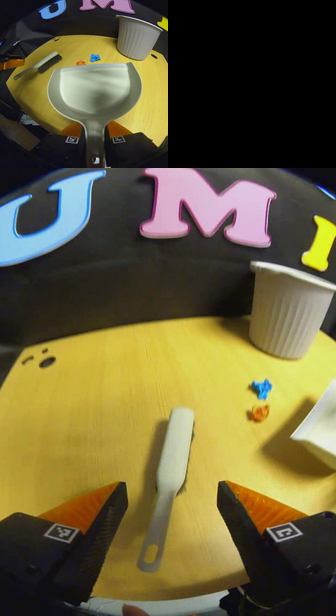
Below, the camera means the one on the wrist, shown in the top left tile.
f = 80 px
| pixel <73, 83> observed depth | 0.20 metres. |
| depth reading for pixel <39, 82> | 0.32 metres. |
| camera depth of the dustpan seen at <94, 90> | 0.18 metres. |
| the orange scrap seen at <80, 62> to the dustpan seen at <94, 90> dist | 0.19 metres. |
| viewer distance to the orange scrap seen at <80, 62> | 0.32 metres. |
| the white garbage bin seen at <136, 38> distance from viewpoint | 0.19 metres. |
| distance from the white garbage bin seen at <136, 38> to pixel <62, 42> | 0.53 metres. |
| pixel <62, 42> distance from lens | 0.51 metres. |
